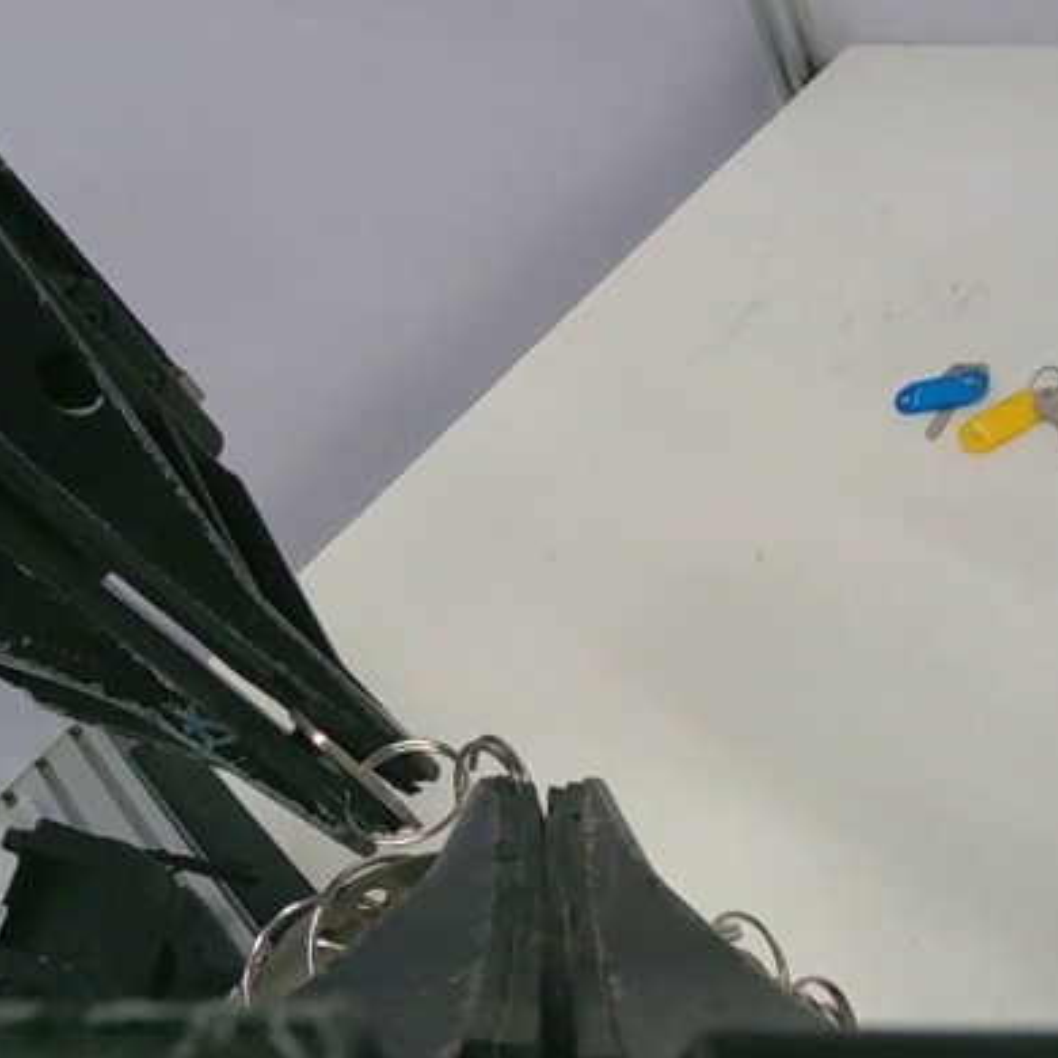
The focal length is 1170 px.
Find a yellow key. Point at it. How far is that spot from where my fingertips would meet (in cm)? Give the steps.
Where the fingertips would meet: at (548, 798), depth ≈ 14.9 cm
Yellow key: at (983, 432), depth ≈ 57.8 cm
Ahead = object depth - fingertip depth = 57.8 - 14.9 = 42.9 cm
Right of the fingertips ≈ 21.2 cm
Down from the fingertips ≈ -12.9 cm
Distance = √(ahead² + right² + down²) = √(42.9² + 21.2² + (-12.9)²) = 49.6 cm
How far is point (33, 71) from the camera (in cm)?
62.6
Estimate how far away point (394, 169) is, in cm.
76.6
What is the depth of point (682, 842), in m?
0.512
